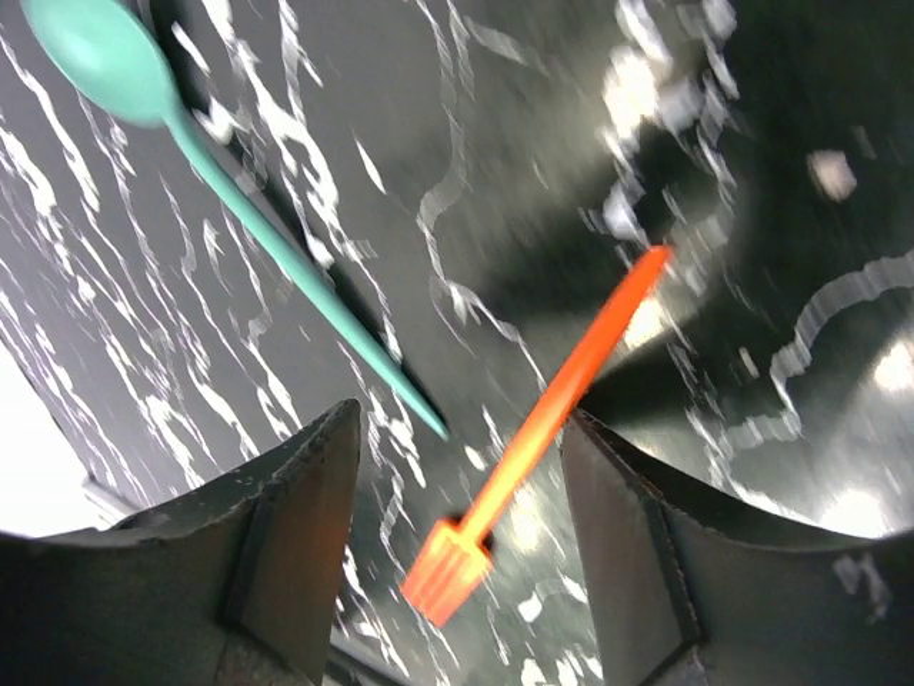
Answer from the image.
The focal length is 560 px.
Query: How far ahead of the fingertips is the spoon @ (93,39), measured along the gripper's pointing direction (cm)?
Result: Approximately 9.3 cm.
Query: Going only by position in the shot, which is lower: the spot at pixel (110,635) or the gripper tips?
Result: The spot at pixel (110,635) is lower in the shot.
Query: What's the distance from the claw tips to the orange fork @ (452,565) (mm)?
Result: It measures 84 mm.
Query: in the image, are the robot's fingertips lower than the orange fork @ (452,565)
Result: No.
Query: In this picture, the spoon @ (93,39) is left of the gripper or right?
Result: The spoon @ (93,39)? left.
